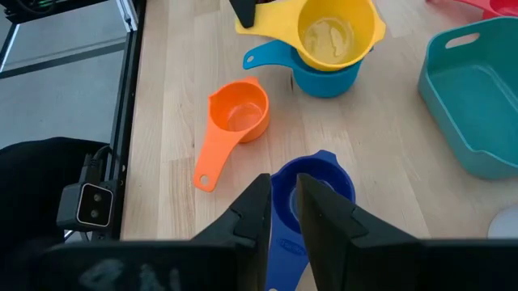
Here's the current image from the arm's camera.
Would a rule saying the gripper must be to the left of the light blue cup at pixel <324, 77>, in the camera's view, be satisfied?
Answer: yes
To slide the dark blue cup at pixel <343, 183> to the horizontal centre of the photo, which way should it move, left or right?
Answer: left
